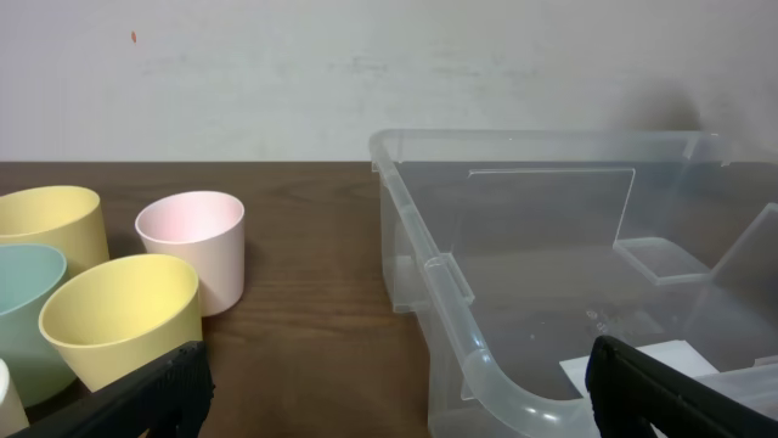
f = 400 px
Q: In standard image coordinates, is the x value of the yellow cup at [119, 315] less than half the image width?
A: Yes
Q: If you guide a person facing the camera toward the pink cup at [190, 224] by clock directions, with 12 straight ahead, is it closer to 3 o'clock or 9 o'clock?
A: 3 o'clock
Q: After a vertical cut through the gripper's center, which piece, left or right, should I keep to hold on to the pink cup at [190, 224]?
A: Left
